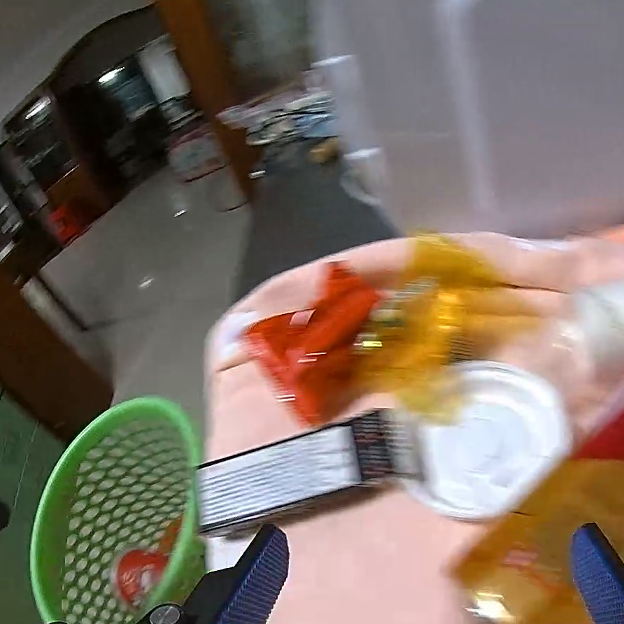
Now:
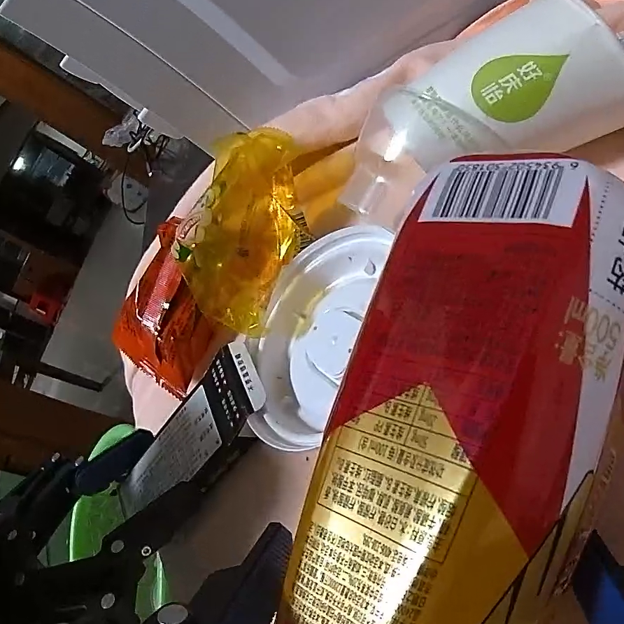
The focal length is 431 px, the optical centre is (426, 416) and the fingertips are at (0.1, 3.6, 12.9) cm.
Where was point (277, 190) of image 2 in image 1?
[444, 296]
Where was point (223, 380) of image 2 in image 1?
[373, 435]
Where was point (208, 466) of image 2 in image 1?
[329, 493]
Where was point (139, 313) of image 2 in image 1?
[288, 340]
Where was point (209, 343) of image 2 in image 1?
[340, 391]
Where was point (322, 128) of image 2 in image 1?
[503, 267]
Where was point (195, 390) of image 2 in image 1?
[331, 427]
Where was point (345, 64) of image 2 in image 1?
[528, 215]
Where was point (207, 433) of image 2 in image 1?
[338, 468]
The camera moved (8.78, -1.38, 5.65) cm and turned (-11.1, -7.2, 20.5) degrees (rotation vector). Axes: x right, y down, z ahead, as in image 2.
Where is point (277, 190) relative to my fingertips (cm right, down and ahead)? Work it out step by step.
Match in image 1: (444, 296)
Lens distortion: too large to triangulate
Estimated depth ≈ 18.9 cm
Right of the camera ≈ -7.6 cm
Down from the camera ≈ -11.6 cm
Offset = (right, down, depth) − fingertips = (-7.6, -11.6, 18.9) − (0.1, 3.6, 12.9) = (-7.7, -15.2, 6.0) cm
Between the fingers? no
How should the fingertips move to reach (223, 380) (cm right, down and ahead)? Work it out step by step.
Match in image 1: (373, 435)
Lens distortion: too large to triangulate
Estimated depth ≈ 17.8 cm
Right of the camera ≈ -9.1 cm
Down from the camera ≈ -1.6 cm
Offset = (right, down, depth) − fingertips = (-9.1, -1.6, 17.8) − (0.1, 3.6, 12.9) = (-9.2, -5.2, 4.9) cm
Between the fingers? no
